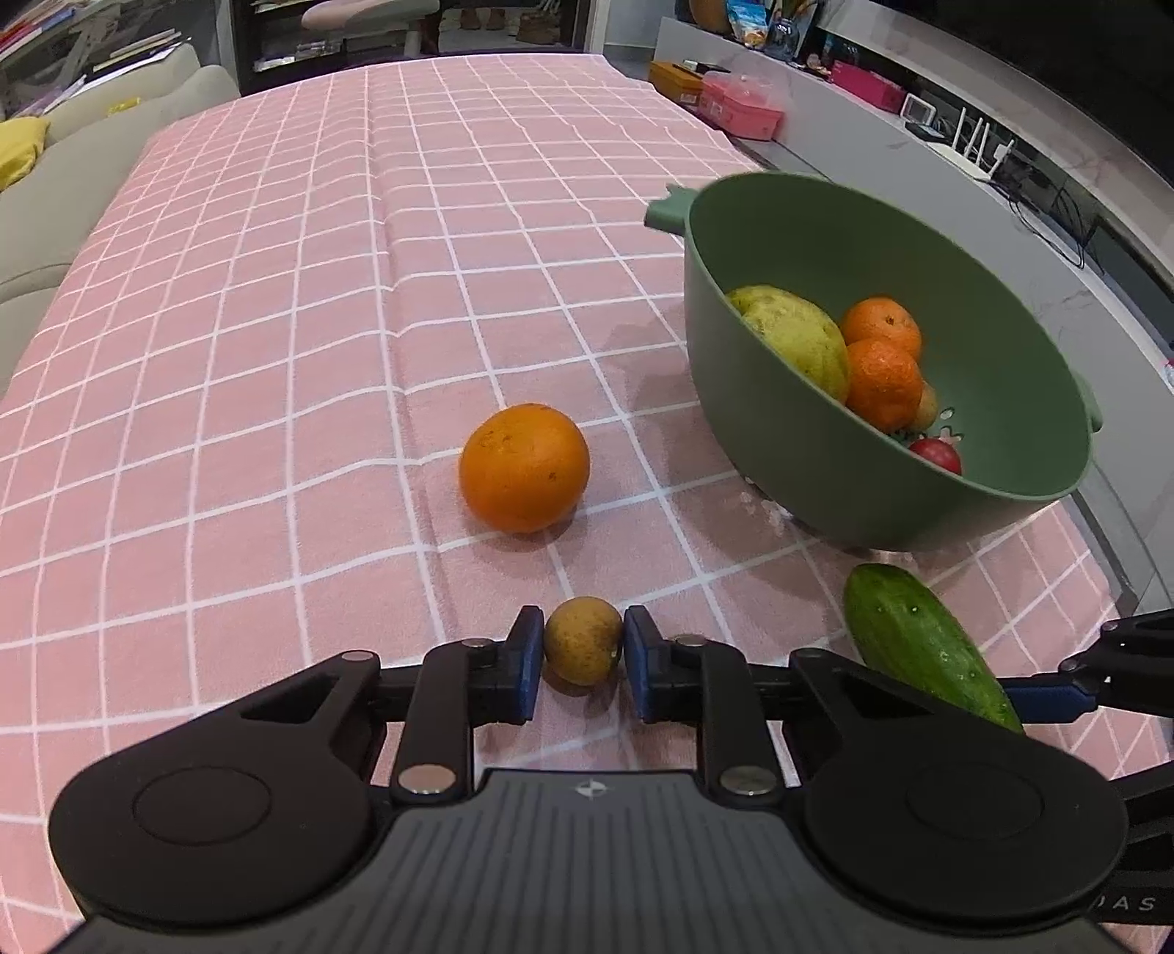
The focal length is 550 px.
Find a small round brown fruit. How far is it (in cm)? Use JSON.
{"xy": [582, 640], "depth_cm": 14.5}
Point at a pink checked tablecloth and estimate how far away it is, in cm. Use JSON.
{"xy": [293, 330], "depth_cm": 23.8}
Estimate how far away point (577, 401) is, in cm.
23.2
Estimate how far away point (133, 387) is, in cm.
20.8
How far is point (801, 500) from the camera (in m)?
0.18
